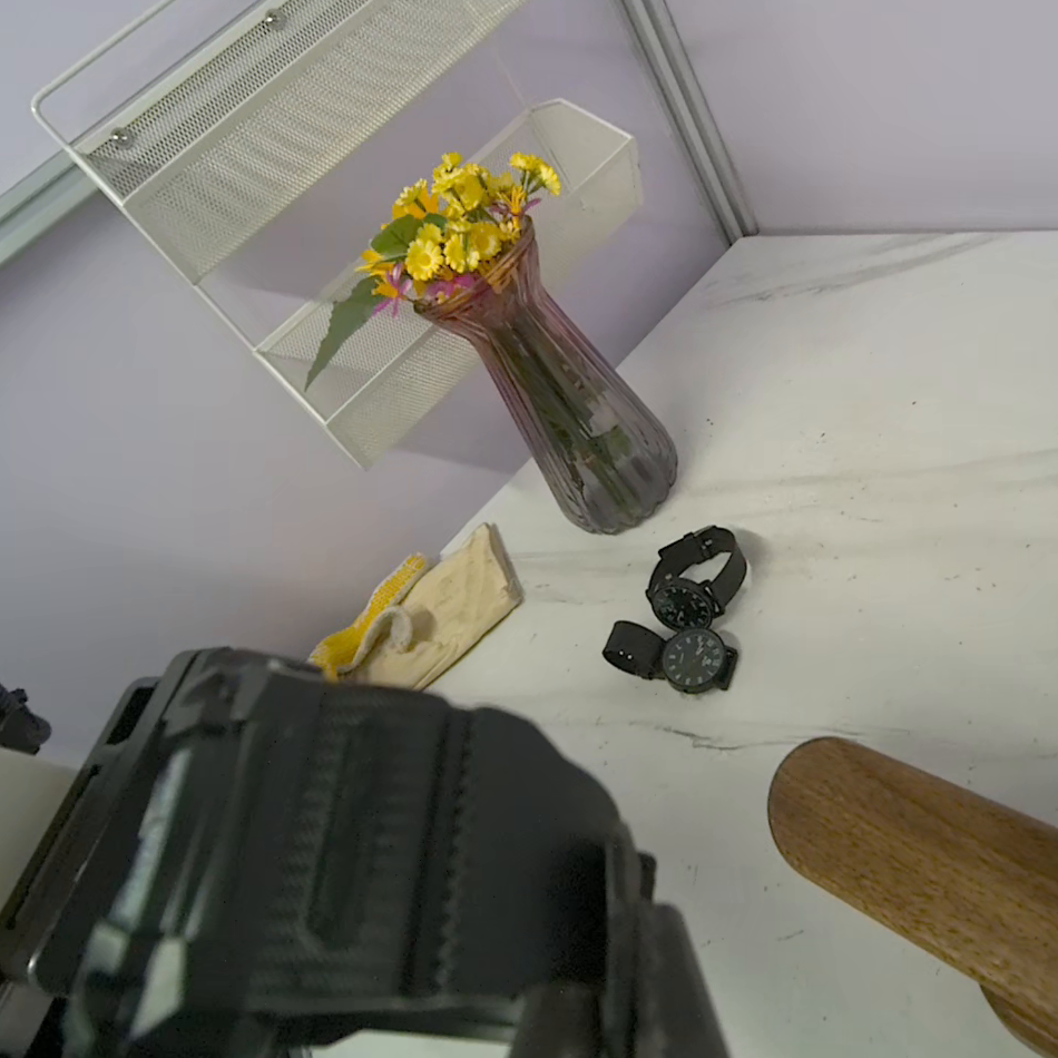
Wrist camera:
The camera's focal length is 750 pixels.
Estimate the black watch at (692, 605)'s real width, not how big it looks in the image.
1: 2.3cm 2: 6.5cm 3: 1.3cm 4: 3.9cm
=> 2
